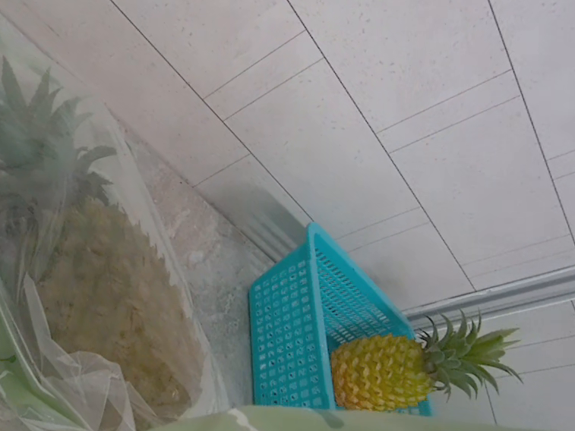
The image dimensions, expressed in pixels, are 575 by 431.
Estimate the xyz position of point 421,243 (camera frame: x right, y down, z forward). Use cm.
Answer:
(17.1, 4.0, 77.7)

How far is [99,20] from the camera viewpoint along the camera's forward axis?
45.9 centimetres

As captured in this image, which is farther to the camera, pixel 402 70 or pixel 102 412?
pixel 402 70

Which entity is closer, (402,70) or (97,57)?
(97,57)

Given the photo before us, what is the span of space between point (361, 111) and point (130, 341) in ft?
1.288

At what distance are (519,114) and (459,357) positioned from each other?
0.265m

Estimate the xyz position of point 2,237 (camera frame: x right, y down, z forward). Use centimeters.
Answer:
(-16.0, 1.1, 25.9)

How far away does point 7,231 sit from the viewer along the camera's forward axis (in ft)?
0.862

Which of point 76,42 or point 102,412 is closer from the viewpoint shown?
point 102,412

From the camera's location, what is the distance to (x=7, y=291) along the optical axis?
242 mm

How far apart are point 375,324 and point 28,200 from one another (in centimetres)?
60.2

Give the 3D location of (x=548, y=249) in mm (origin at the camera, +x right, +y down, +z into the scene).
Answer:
(331, 47, 803)

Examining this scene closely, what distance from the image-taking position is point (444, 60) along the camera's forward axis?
557 millimetres

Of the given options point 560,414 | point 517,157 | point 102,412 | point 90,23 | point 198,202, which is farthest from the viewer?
point 560,414

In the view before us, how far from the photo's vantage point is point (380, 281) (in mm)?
840

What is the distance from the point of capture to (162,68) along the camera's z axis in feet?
1.669

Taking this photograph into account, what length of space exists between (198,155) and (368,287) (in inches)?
10.89

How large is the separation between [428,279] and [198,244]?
41.7cm

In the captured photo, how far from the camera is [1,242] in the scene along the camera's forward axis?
0.257 m

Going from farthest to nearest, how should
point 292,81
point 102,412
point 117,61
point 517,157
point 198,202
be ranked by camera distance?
point 517,157 → point 198,202 → point 292,81 → point 117,61 → point 102,412

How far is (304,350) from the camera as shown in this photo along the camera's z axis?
1.747ft

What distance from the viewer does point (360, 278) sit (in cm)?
68.7

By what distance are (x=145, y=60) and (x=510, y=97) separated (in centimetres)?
36.8
